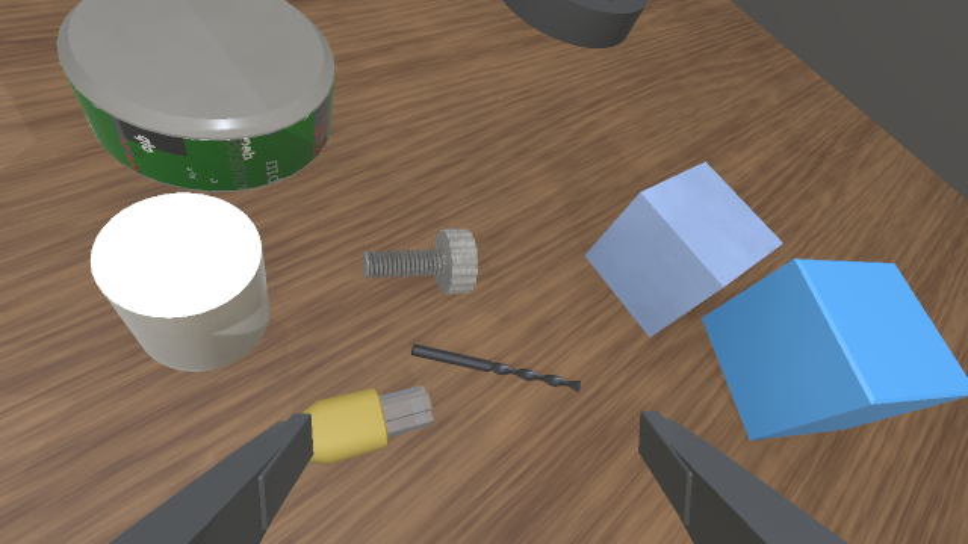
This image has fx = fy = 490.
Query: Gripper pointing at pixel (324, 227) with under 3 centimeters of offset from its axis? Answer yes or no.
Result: No
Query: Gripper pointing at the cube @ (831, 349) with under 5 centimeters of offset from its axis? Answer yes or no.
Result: No
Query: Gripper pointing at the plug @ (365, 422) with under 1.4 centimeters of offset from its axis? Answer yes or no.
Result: No
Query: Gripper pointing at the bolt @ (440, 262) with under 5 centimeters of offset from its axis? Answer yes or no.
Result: Yes
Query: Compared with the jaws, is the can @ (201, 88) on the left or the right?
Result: Left
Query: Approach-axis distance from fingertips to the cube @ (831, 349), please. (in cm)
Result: ~4.0 centimeters
